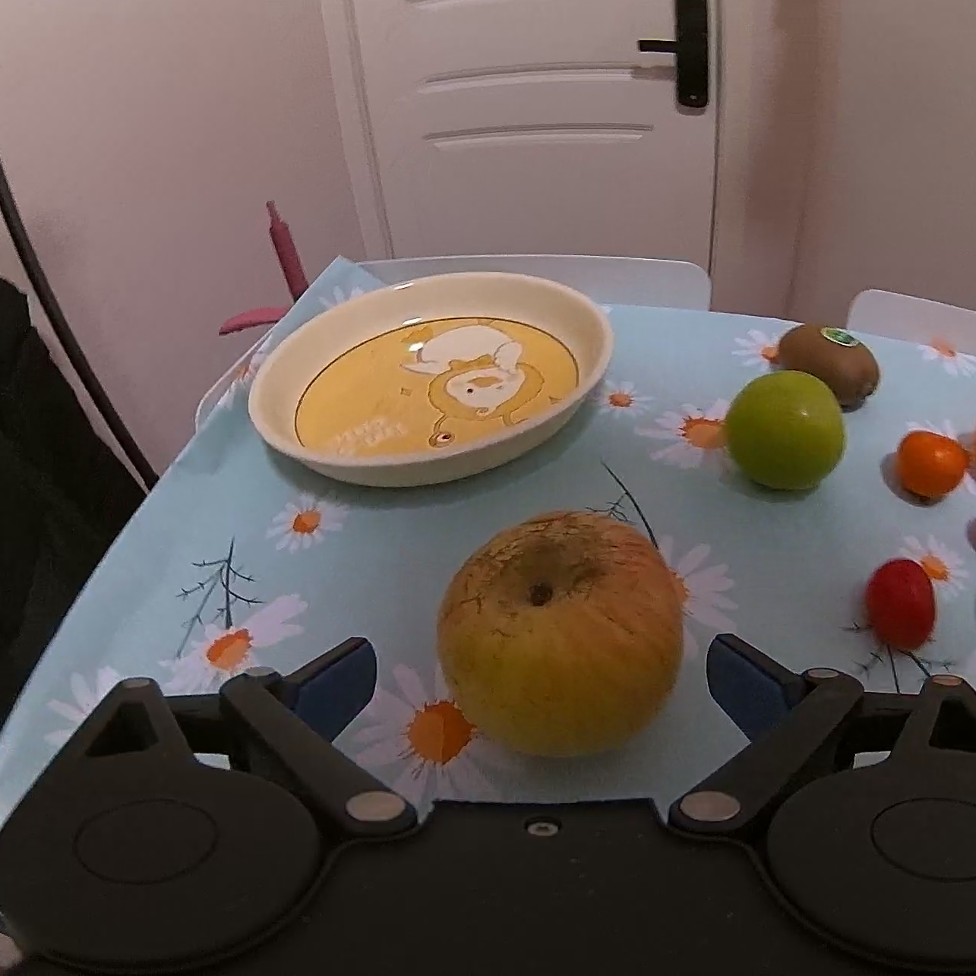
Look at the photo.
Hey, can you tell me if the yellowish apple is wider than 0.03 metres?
yep
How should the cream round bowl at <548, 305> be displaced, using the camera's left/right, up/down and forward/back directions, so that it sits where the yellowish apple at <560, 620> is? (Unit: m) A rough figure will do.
right: 0.00, down: 0.16, back: 0.20
